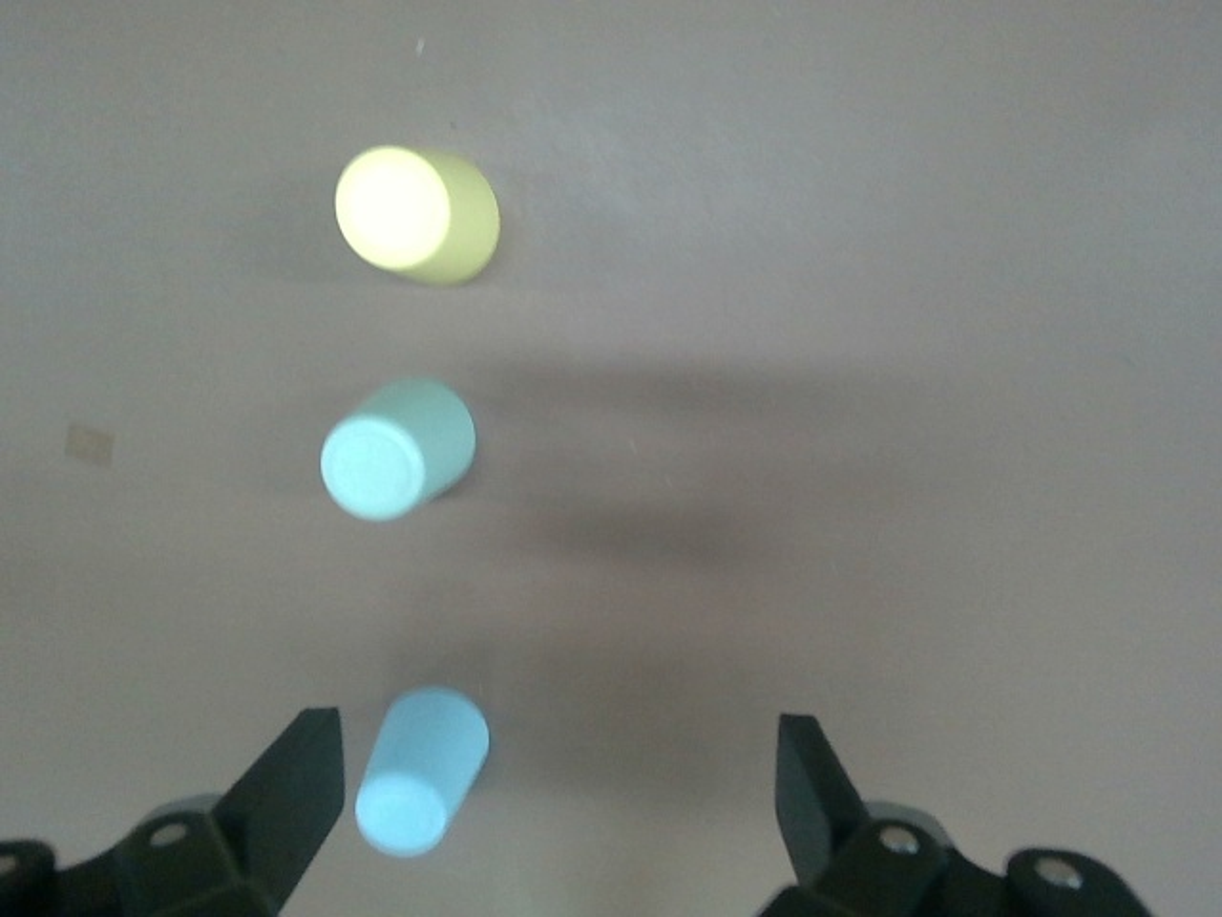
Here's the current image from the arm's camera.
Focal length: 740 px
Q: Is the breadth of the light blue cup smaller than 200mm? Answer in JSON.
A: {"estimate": true}
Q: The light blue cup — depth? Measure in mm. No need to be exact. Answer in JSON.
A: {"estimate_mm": 455}
